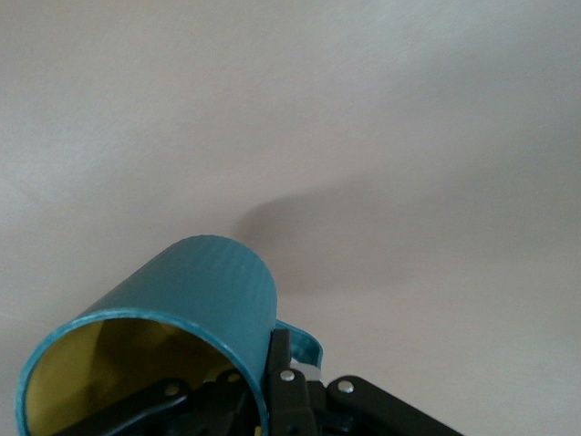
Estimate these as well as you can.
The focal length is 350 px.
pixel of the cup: (208, 283)
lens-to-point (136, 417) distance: 9.6 cm
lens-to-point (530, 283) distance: 27.3 cm
